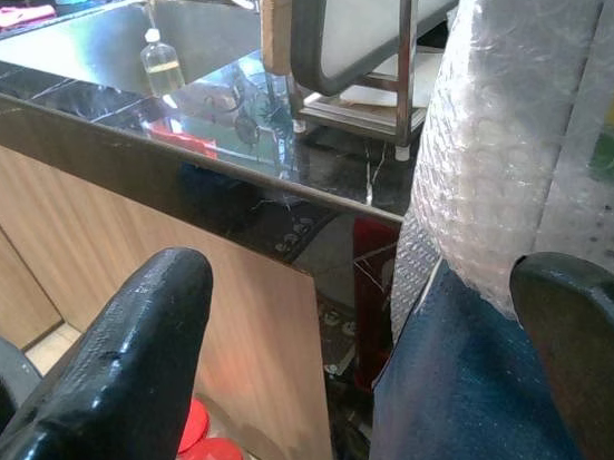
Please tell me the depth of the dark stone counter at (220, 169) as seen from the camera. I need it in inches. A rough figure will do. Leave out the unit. 17
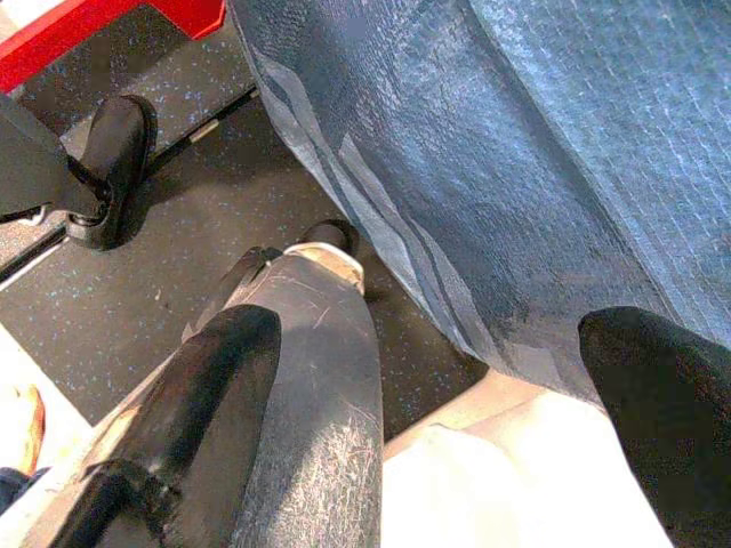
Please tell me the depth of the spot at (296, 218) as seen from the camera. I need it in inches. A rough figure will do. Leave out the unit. 24
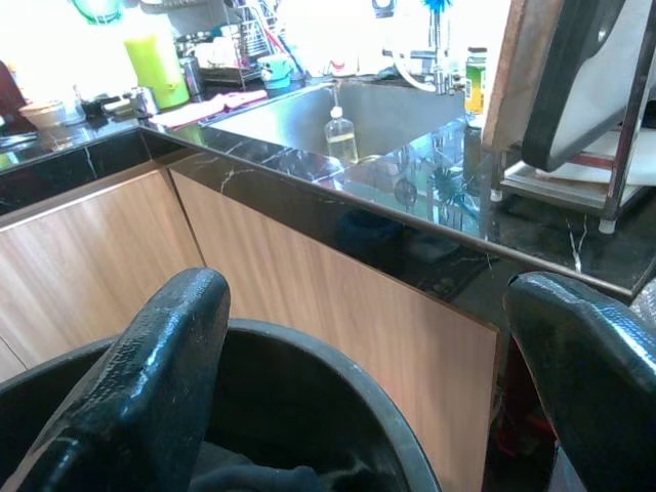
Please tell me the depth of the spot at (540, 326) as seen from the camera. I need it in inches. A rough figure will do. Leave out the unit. 3
